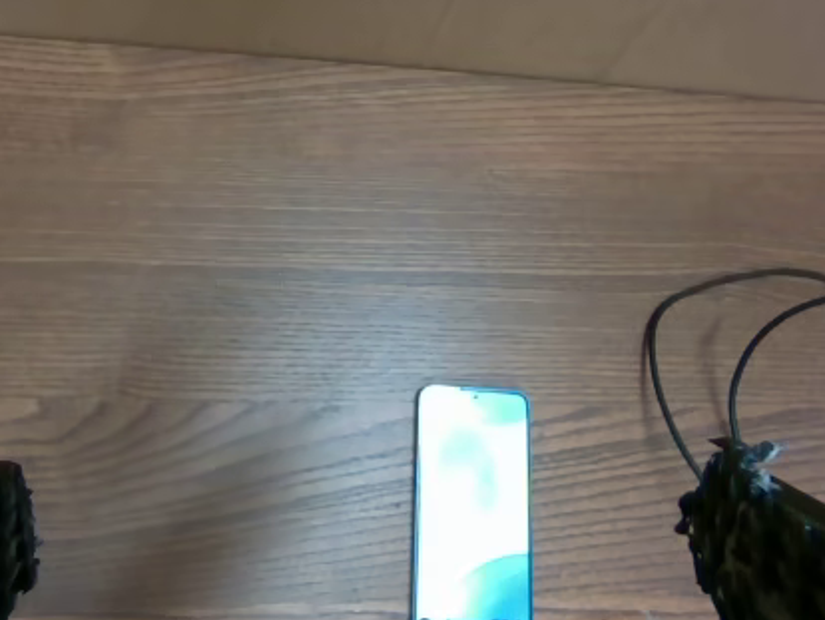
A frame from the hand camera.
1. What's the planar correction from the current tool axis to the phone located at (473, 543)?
81 millimeters right and 261 millimeters down.
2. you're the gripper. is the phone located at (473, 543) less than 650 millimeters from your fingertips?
Yes.
